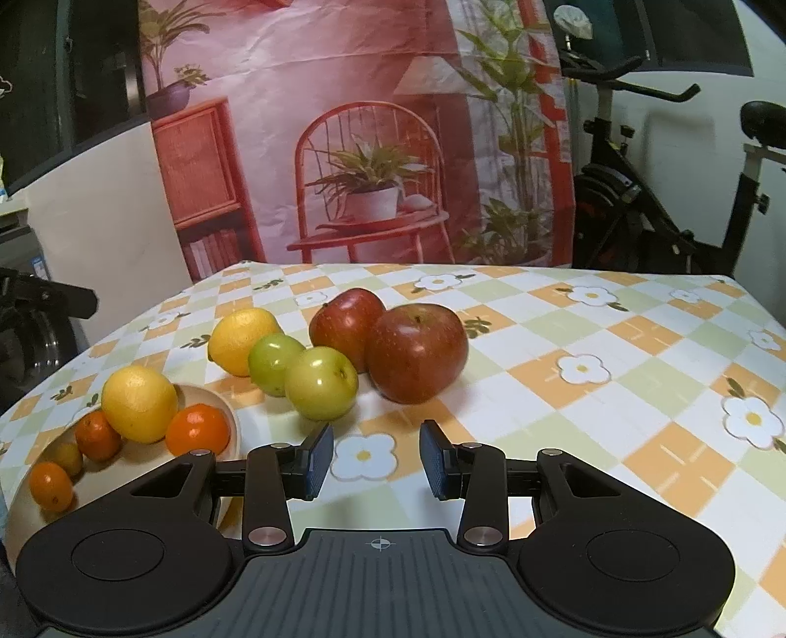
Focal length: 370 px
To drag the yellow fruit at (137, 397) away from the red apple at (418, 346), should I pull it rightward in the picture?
no
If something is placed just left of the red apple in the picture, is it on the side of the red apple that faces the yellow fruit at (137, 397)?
yes
